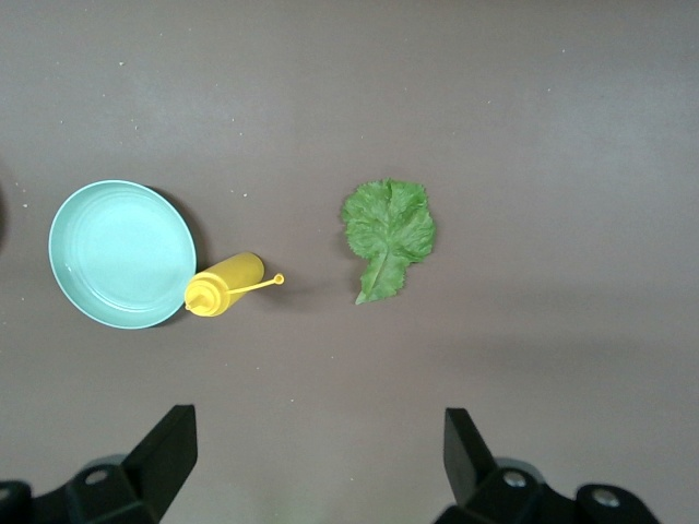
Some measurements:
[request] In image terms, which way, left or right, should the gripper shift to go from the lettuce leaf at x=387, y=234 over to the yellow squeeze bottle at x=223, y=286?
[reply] left
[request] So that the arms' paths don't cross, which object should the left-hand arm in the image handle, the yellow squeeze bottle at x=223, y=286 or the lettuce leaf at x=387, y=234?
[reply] the yellow squeeze bottle
